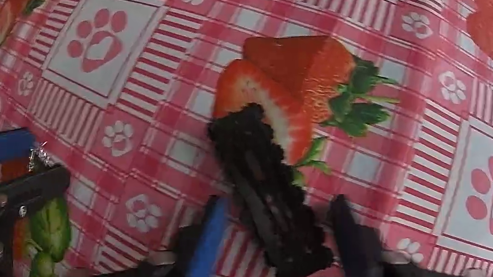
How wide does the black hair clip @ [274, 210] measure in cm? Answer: 2.4 cm
